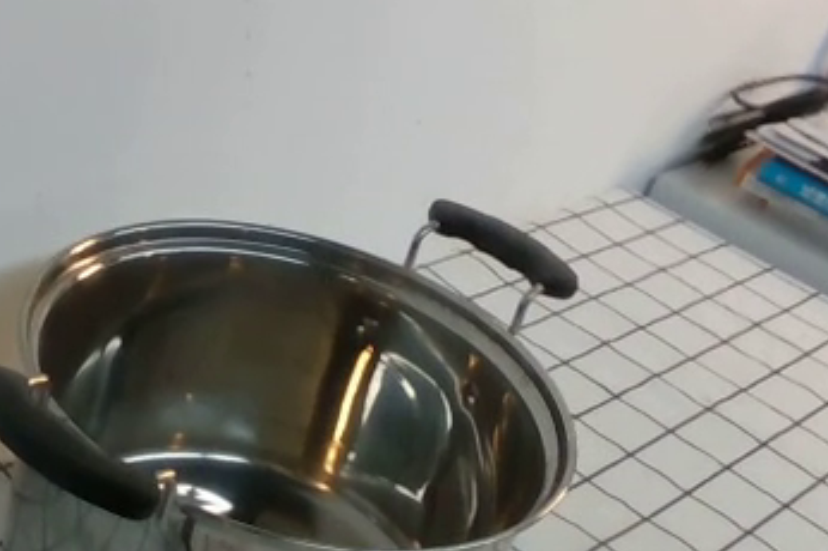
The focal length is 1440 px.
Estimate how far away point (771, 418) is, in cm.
91.8
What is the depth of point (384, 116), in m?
0.81
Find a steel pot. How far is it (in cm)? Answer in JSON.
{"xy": [285, 451], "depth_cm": 69.0}
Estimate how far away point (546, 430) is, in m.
0.57
